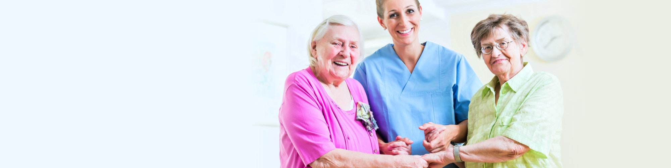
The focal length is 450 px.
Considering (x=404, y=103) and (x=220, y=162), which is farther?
(x=220, y=162)

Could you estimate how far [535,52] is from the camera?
163 inches

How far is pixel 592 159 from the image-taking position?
371cm

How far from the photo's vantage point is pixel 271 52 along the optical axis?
3.09m

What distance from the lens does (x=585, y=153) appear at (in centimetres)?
377

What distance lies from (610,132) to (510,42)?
2.63m

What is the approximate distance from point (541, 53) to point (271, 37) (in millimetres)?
2537

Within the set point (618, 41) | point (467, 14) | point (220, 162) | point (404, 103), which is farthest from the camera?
point (467, 14)

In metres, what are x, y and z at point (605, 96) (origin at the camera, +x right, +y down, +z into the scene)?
(2.17, 0.10, 3.63)

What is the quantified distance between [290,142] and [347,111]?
9.2 inches

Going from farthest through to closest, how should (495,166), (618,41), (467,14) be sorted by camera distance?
(467,14) > (618,41) > (495,166)

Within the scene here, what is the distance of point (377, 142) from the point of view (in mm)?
1696

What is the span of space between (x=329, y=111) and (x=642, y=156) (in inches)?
113

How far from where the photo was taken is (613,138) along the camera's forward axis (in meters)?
3.53

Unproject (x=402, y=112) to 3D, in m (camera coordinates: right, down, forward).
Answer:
(0.26, 0.11, 1.79)

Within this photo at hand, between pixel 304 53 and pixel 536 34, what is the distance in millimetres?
2288

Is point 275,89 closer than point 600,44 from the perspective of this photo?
Yes

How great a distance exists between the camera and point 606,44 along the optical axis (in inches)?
145

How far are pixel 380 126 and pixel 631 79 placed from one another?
2.64m

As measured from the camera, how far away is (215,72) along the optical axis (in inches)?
108

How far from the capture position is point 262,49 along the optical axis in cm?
308

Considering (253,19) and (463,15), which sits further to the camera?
(463,15)

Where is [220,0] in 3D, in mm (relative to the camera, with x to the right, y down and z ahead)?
(-700, -508, 2748)
